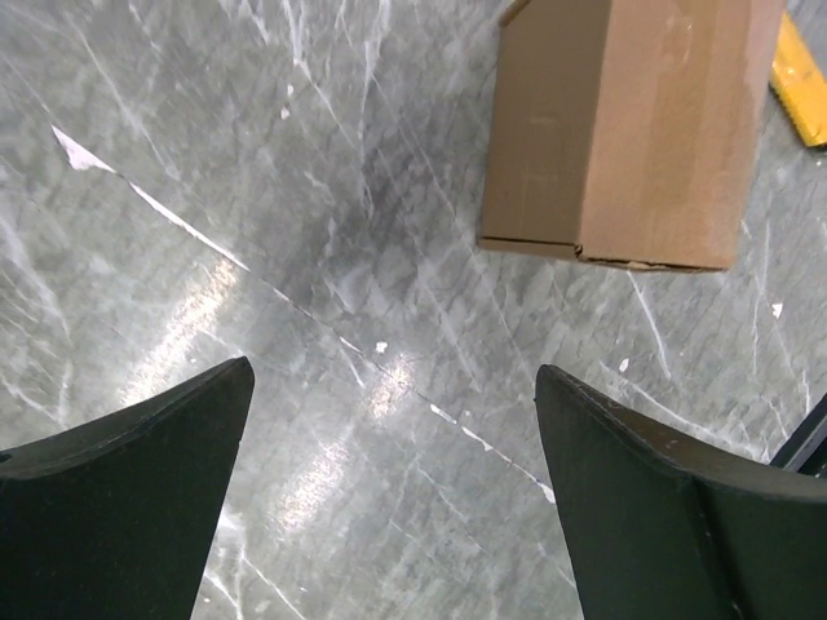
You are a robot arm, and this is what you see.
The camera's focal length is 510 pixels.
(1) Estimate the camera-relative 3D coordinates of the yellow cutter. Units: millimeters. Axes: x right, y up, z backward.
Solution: [206, 125, -268]
